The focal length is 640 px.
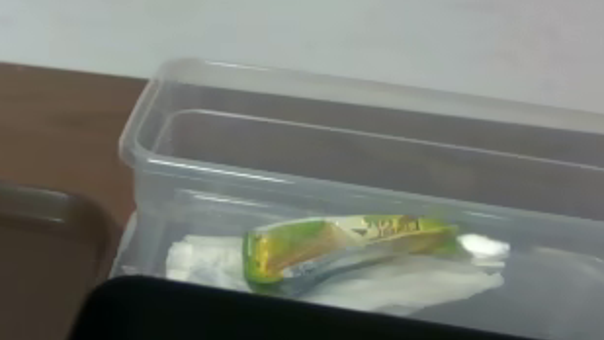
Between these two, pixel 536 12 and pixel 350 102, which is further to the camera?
pixel 536 12

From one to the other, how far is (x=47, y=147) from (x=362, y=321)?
0.936 feet

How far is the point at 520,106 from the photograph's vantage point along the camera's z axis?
1.326ft

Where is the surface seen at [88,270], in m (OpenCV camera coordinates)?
(-0.122, 0.058, 0.350)

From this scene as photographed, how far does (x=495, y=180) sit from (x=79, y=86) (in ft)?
1.19

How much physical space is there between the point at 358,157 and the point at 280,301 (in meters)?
0.13

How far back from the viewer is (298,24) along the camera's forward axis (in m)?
0.59

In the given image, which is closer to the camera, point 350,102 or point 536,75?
point 350,102

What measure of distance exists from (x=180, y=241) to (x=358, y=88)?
0.14 metres

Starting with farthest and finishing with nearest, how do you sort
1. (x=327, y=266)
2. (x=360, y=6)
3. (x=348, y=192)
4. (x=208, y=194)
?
(x=360, y=6) → (x=327, y=266) → (x=348, y=192) → (x=208, y=194)

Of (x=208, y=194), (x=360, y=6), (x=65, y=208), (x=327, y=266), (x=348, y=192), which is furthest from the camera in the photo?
(x=360, y=6)

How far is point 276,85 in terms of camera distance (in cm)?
38.5

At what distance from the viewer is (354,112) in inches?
15.43

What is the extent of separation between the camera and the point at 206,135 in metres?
0.40

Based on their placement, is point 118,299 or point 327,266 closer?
point 118,299

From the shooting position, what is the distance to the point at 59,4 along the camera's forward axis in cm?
56.1

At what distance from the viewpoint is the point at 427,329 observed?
0.31m

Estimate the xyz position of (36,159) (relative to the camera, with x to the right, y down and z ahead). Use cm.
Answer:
(-19.6, -0.8, 44.5)

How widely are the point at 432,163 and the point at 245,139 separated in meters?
0.12

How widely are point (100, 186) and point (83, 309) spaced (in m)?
0.17

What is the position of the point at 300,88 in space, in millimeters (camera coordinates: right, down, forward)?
(-2, -49, 386)

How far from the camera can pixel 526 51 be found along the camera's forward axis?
0.62 m

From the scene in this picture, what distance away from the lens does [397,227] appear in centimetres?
34.1
